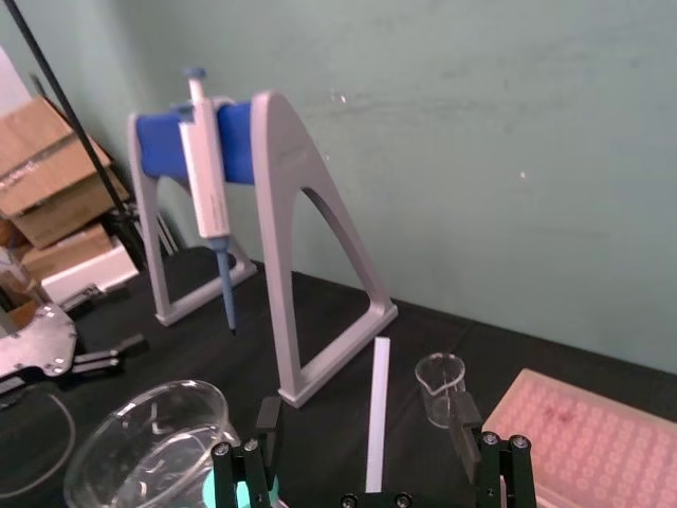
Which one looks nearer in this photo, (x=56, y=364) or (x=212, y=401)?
(x=212, y=401)

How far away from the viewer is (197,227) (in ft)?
5.000

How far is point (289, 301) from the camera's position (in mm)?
370

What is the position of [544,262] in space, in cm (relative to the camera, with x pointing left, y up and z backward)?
(-31.8, -0.4, -65.5)

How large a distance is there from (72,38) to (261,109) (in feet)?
4.851

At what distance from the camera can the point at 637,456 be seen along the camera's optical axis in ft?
0.785

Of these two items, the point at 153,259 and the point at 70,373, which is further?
the point at 153,259

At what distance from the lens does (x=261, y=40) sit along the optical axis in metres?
0.805

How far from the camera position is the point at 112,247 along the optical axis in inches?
63.92

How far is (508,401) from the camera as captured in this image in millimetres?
290

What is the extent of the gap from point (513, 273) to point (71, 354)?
0.631m

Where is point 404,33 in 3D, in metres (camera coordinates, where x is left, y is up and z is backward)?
(-0.092, 0.336, -0.612)

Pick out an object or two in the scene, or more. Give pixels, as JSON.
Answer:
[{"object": "stirring rod", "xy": [378, 402]}]

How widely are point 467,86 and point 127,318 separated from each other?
614 mm

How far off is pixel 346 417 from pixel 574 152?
0.447m

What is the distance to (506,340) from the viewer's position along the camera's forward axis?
413 mm

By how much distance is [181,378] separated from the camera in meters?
0.484

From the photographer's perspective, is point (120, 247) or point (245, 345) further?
point (120, 247)
